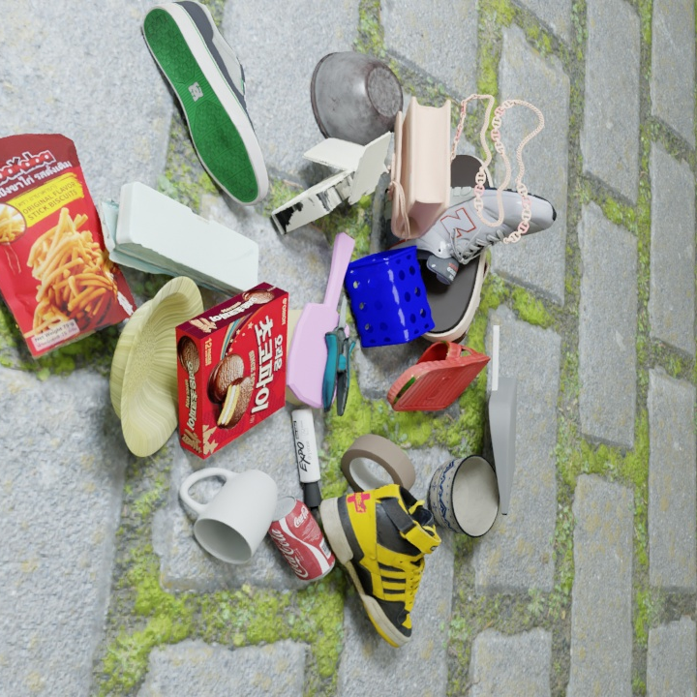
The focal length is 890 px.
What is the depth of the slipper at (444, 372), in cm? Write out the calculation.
Opposite edges: (398, 411), (465, 345)
True size across the line of sight ≈ 12.9 cm
Size in the image = √((465 − 398)² + (411 − 345)²) = 94 px
Depth = focal length × true size ÷ size in the image = 890 × 12.9 ÷ 94 = 122.1 cm
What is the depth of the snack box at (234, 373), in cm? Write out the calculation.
Opposite edges: (270, 284), (200, 458)
True size across the line of sight ≈ 20.3 cm
Size in the image = √((270 − 200)² + (458 − 284)²) = 188 px
Depth = focal length × true size ÷ size in the image = 890 × 20.3 ÷ 188 = 96.1 cm
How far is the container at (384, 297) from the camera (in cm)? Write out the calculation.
Opposite edges: (376, 253), (398, 344)
True size across the line of sight ≈ 12.5 cm
Size in the image = √((398 − 376)² + (344 − 253)²) = 94 px
Depth = focal length × true size ÷ size in the image = 890 × 12.5 ÷ 94 = 118.4 cm
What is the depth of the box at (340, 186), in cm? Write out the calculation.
Opposite edges: (270, 215), (386, 165)
True size across the line of sight ≈ 15.2 cm
Size in the image = √((386 − 270)² + (215 − 165)²) = 126 px
Depth = focal length × true size ÷ size in the image = 890 × 15.2 ÷ 126 = 107.4 cm
